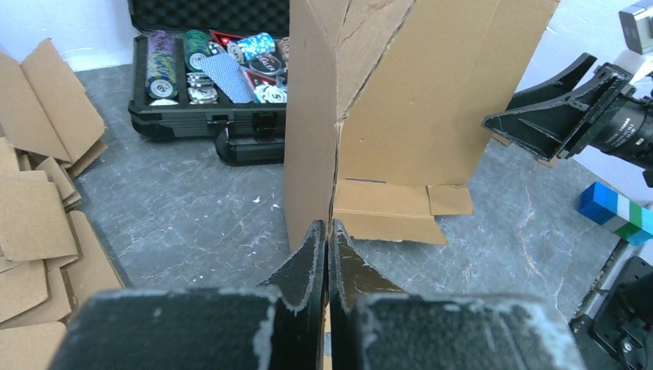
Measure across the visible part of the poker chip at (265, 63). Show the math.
Physical size ≈ 4.7 cm
Endpoints: (251, 59), (280, 68)
Size in the image = sqrt((280 - 251)^2 + (68 - 59)^2) = 30 px
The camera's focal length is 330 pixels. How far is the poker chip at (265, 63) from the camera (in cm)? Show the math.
Distance from the camera = focal length * physical size / size in the image = 330 * 4.7 / 30 = 51.7 cm
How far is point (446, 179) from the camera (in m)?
0.482
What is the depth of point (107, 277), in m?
0.296
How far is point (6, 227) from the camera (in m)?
0.268
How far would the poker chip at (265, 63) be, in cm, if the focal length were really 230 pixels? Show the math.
Distance from the camera = focal length * physical size / size in the image = 230 * 4.7 / 30 = 36.0 cm
